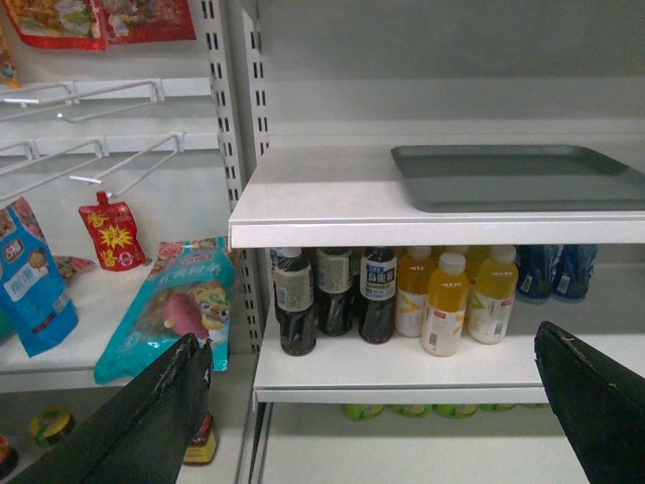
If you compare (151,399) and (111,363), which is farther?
(111,363)

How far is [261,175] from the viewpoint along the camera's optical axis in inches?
26.21

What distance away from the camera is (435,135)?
0.806 m

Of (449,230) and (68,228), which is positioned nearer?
(449,230)

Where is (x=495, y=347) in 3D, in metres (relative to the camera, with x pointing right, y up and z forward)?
(0.301, -0.177, 0.732)

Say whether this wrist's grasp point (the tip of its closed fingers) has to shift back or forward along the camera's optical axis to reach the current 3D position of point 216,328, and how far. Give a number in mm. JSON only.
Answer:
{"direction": "forward", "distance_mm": 558}

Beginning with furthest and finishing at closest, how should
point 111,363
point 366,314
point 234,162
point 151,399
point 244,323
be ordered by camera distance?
point 244,323 → point 234,162 → point 366,314 → point 111,363 → point 151,399

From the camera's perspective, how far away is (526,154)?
72.2 centimetres

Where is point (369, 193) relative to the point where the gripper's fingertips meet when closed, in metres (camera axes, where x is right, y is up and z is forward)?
(0.049, 0.105, 0.486)

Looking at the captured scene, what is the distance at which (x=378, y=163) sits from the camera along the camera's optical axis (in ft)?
2.322

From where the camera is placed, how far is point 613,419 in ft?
0.252

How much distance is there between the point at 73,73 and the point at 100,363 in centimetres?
51.5

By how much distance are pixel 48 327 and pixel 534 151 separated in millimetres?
883

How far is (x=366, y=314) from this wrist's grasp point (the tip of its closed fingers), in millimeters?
629

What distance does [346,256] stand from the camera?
27.08 inches

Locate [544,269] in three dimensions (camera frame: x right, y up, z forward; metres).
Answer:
(0.428, -0.040, 0.800)

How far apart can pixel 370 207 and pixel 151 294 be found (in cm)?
46.0

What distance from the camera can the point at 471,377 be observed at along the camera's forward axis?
0.672 m

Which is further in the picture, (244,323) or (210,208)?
(244,323)

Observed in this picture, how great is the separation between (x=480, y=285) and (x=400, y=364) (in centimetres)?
19.3

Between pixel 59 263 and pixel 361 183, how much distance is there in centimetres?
65.0

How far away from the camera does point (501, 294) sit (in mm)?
682

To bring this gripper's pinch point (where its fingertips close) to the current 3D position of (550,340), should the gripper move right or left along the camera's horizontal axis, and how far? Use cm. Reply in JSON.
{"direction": "right", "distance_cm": 4.4}

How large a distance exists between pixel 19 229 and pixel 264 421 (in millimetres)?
611

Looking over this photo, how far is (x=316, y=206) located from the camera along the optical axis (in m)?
0.550

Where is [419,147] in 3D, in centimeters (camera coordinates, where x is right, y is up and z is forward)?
(16.1, 18.2, 72.2)

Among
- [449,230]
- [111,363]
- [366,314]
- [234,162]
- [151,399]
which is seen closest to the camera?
[151,399]
